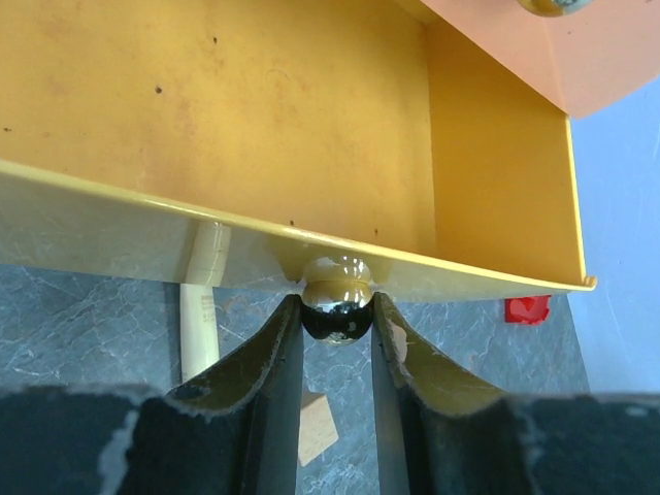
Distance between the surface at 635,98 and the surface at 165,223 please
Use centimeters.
60.2 cm.
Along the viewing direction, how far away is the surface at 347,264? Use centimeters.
12.4 cm.
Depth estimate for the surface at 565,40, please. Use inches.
6.2 in.
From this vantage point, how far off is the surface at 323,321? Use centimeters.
12.2 cm.
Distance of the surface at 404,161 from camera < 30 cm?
Yes.
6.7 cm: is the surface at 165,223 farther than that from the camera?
Yes.
